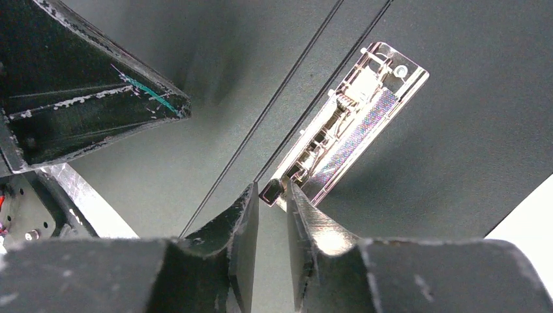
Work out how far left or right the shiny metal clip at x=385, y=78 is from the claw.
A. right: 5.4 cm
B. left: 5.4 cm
A. right: 5.4 cm
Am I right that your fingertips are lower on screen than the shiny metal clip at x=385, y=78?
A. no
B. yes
B. yes
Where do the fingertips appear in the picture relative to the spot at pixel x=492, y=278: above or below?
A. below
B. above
B. above
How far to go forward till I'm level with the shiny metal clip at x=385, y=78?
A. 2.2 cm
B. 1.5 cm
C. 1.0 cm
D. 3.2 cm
D. 3.2 cm
